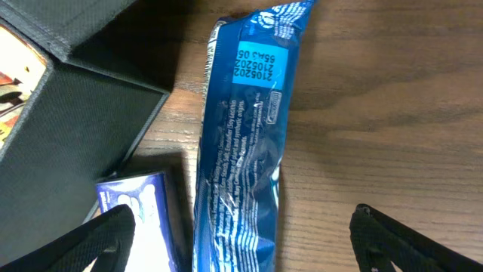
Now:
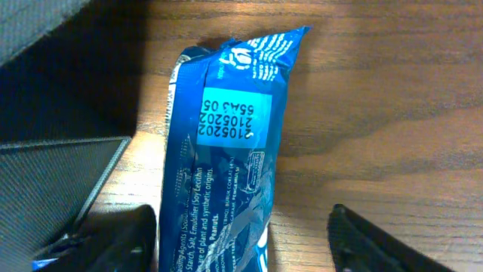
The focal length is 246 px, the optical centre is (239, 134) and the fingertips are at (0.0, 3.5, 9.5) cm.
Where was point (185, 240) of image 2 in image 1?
[221, 155]
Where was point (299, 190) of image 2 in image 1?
[306, 138]
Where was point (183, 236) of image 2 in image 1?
[219, 152]
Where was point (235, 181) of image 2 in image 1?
[259, 112]
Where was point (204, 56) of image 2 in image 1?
[238, 19]
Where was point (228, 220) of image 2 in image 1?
[253, 142]
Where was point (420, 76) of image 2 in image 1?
[408, 46]
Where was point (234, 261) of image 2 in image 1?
[255, 176]
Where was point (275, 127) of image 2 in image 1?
[290, 76]
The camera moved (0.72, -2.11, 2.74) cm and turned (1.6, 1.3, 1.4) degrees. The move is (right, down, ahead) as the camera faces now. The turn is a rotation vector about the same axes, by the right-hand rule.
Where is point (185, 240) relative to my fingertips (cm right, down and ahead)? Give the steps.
Same point in image 1: (221, 155)
Lens distortion: small
With the camera's turn undone = (221, 155) rotated by (-1.6, -1.3, -1.4) degrees = (216, 162)
Parallax in y = 162 - 240 = -78 px
Pixels from centre = 162 - 134 = 28 px
Depth = (focal length * move down - pixels from centre * move ahead) / parallax = (246 * (-2.11) - 28 * 2.74) / (-78) = (-519.06 - 76.72) / (-78) = -595.78 / (-78) = 7.6 cm
Right of the camera = (x - centre x) * depth / focal length = (185 - 239) * 7.6 / 246 = -1.7 cm
Down from the camera = (y - centre y) * depth / focal length = (240 - 134) * 7.6 / 246 = 3.3 cm
From the fingertips = (right, down, depth) - fingertips = (-1.7, 3.3, 7.6) - (0.0, 3.5, 9.5) = (-1.7, -0.2, -1.9) cm
Between the fingers? yes
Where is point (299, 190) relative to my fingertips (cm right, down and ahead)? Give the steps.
Same point in image 1: (306, 138)
Lens distortion: small
With the camera's turn undone = (306, 138) rotated by (-1.6, -1.3, -1.4) degrees = (300, 143)
Parallax in y = 143 - 190 = -47 px
Pixels from centre = 143 - 134 = 9 px
Depth = (focal length * move down - pixels from centre * move ahead) / parallax = (246 * (-2.11) - 9 * 2.74) / (-47) = (-519.06 - 24.66) / (-47) = -543.72 / (-47) = 11.6 cm
Right of the camera = (x - centre x) * depth / focal length = (299 - 239) * 11.6 / 246 = 2.8 cm
Down from the camera = (y - centre y) * depth / focal length = (190 - 134) * 11.6 / 246 = 2.6 cm
From the fingertips = (right, down, depth) - fingertips = (2.8, 2.6, 11.6) - (0.0, 3.5, 9.5) = (2.8, -0.9, 2.1) cm
Between the fingers? no
